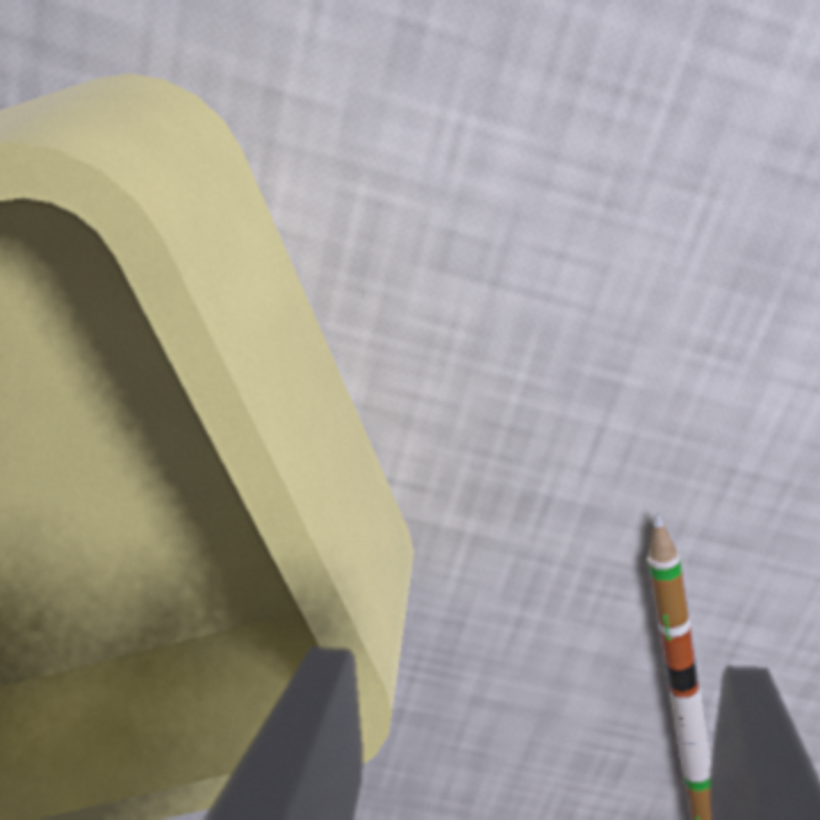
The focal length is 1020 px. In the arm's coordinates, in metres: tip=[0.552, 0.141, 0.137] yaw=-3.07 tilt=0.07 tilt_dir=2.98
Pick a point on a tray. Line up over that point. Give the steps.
Tray: at (69, 470)
Where the gripper would land: (522, 255)
Offset right in the image: about -0.098 m
Offset up in the image: about -0.048 m
Image right, in the arm's axes = (cos(yaw), sin(yaw)) = (cos(-3.07), sin(-3.07)) = (-0.997, -0.072)
Image up, in the arm's axes = (-sin(yaw), cos(yaw)) = (0.072, -0.997)
Move = offset right * image right + offset up * image up = -0.098 * (-0.997, -0.072) + (-0.048) * (0.072, -0.997) = (0.094, 0.055) m
Goal = tip + move = (0.552, 0.141) + (0.094, 0.055) = (0.646, 0.196) m
Length of the move = sqrt(0.094^2 + 0.055^2) = 0.109 m
Lined up before moving (within 0.02 m)? 0.109 >= 0.02, so no
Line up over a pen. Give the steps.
Pen: at (679, 668)
Where the gripper would land: (522, 255)
Offset right in the image: about 0.038 m
Offset up in the image: about -0.101 m
Image right, in the arm's axes = (cos(yaw), sin(yaw)) = (cos(-3.07), sin(-3.07)) = (-0.997, -0.072)
Image up, in the arm's axes = (-sin(yaw), cos(yaw)) = (0.072, -0.997)
Move = offset right * image right + offset up * image up = 0.038 * (-0.997, -0.072) + (-0.101) * (0.072, -0.997) = (-0.045, 0.098) m
Goal = tip + move = (0.552, 0.141) + (-0.045, 0.098) = (0.507, 0.239) m
Length of the move = sqrt((-0.045)^2 + 0.098^2) = 0.108 m
Lined up before moving (within 0.02 m)? 0.108 >= 0.02, so no
